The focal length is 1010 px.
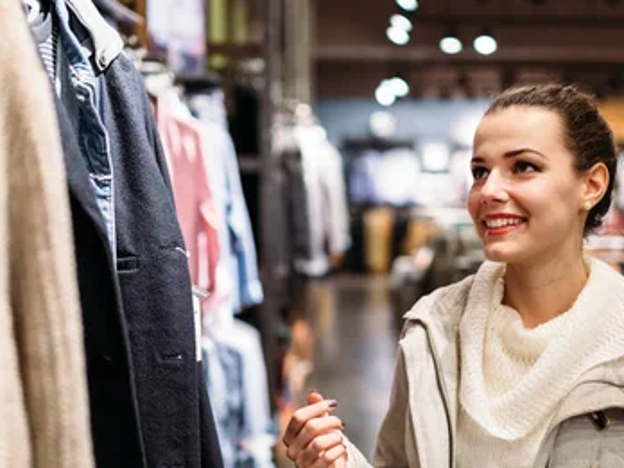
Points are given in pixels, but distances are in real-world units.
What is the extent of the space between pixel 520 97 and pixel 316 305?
11.8 meters

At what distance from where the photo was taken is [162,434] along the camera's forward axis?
151cm

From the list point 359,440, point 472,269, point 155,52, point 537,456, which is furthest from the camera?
point 359,440

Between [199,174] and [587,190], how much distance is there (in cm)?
185

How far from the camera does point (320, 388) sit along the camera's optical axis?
25.4 feet

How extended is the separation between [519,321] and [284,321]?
4.48 meters

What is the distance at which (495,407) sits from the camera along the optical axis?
158 centimetres

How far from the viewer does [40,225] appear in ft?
3.36

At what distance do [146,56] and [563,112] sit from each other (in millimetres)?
1825

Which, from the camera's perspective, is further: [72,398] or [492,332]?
[492,332]

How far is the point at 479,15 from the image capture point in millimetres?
16776

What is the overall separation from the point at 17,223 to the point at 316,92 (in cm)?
1855

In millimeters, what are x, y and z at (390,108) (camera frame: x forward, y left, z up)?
(19285, -1479, 2372)

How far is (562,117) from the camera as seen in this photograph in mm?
1625

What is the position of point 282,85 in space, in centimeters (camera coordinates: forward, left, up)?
(763, 22, 111)

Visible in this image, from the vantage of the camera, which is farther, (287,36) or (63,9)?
(287,36)

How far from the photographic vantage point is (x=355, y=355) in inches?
364

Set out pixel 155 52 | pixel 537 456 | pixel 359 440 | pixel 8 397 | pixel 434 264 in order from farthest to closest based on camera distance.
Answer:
pixel 434 264
pixel 359 440
pixel 155 52
pixel 537 456
pixel 8 397

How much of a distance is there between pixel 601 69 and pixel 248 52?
518 inches

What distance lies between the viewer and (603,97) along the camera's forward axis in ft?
60.0

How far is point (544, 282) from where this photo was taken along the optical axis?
1678 mm

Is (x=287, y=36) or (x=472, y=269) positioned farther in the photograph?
(x=287, y=36)

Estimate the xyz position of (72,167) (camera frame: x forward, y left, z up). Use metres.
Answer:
(1.18, 0.28, 0.08)
